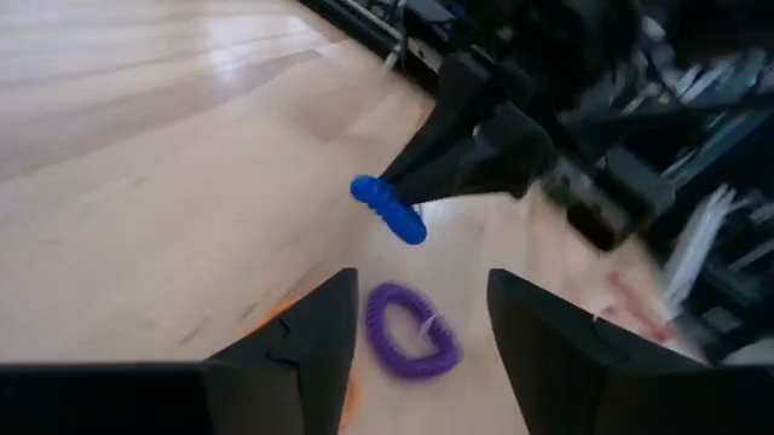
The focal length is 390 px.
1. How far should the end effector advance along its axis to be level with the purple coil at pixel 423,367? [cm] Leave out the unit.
5.1
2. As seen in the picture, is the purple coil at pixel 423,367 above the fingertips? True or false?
false
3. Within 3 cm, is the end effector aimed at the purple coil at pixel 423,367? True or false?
false
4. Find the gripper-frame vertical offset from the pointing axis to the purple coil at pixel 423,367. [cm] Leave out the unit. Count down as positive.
7.1
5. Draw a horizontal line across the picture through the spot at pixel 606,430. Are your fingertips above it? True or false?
true
